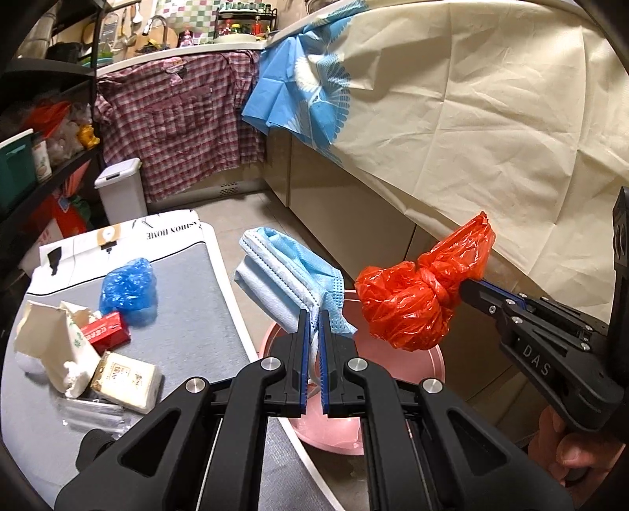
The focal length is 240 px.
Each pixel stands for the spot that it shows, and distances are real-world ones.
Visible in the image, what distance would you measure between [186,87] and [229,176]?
1.725 feet

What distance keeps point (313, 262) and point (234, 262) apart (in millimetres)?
740

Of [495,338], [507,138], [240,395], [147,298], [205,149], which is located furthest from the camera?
[205,149]

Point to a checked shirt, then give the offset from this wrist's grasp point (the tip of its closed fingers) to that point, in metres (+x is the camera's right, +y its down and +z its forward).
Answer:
(184,122), offset (-0.582, -0.633, 0.717)

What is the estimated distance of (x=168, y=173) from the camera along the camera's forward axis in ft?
3.06

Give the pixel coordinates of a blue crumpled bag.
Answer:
(130,289)

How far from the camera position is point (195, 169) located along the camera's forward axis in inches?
39.43

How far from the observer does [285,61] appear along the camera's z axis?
1.977ft

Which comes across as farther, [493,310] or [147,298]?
[147,298]

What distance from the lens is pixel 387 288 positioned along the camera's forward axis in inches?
6.91

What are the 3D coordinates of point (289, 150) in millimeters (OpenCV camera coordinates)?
(-94, -390, 834)

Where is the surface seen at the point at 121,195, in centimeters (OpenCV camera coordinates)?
(-76.4, -24.0, 70.7)

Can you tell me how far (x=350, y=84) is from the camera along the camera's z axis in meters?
0.37

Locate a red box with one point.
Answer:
[105, 332]

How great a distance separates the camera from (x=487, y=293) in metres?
0.14

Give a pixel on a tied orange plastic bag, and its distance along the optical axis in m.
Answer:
(409, 304), 0.166 m

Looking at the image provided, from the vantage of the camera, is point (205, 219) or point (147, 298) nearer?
point (147, 298)

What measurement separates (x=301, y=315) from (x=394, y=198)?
0.30 meters

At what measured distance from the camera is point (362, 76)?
1.120ft

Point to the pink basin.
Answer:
(438, 367)

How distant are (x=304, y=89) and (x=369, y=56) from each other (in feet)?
0.82

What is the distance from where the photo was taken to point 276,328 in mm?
318

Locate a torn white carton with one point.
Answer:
(51,342)
